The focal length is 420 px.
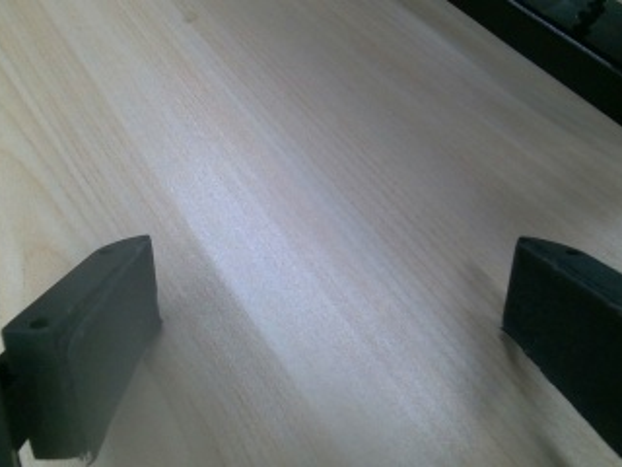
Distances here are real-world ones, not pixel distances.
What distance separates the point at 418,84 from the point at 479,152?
1.24 inches

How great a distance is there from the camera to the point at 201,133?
0.128m

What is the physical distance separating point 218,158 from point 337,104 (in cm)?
4.2

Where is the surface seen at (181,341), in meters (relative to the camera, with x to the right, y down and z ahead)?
(-0.031, 0.026, 0.098)

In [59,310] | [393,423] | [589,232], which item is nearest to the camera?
[59,310]

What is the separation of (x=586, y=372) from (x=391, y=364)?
3.8 cm

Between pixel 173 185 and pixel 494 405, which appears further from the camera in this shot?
pixel 173 185

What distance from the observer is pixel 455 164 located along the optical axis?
0.411 ft

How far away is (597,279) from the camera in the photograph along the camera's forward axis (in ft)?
0.239

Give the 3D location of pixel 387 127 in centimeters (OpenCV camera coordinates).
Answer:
(2.3, -3.3, 13.1)

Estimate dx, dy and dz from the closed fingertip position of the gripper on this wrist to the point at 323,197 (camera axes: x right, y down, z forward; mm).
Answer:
(0, -19, 6)

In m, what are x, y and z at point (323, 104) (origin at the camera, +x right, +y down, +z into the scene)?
(0.004, -0.041, 0.135)

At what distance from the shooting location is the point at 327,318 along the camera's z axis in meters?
0.102

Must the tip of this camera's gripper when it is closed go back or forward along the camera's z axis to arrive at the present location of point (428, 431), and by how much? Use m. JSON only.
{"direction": "back", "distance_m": 0.022}

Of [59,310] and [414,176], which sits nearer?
[59,310]

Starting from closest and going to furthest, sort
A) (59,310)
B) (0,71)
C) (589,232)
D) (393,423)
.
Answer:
(59,310), (393,423), (589,232), (0,71)

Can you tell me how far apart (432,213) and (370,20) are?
0.083m

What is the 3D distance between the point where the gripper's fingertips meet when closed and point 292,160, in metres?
0.033

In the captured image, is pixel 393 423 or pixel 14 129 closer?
pixel 393 423

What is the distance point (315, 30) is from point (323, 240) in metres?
0.085

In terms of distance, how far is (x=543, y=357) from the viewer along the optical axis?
8.1 centimetres

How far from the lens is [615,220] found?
0.117 meters

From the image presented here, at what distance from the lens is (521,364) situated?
98 millimetres

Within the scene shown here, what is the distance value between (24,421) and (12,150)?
96 mm

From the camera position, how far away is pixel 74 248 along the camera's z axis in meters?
0.108

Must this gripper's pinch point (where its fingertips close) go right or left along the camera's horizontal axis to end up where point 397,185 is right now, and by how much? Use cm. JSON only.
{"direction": "right", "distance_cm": 2.1}

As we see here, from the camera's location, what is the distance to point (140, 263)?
3.20 inches
